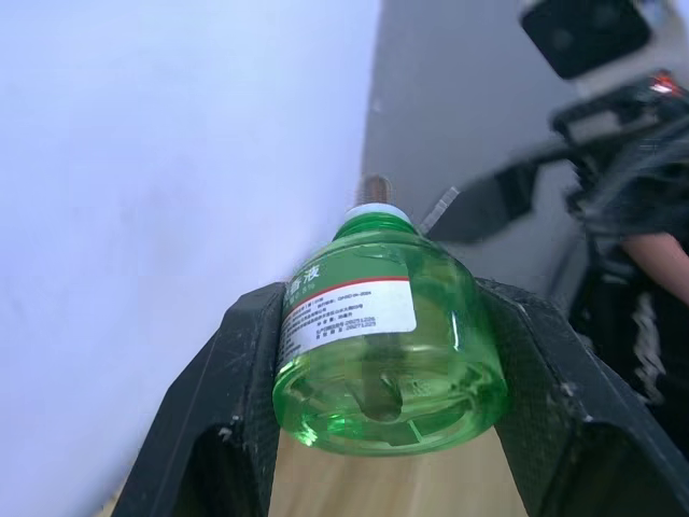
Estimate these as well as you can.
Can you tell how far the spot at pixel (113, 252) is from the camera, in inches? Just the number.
9.6
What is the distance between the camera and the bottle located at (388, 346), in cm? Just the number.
6.6
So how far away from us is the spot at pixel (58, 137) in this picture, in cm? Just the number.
19.8
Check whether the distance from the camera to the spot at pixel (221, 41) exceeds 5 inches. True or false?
True
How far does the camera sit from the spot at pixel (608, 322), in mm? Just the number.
890
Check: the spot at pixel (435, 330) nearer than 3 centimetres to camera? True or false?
False
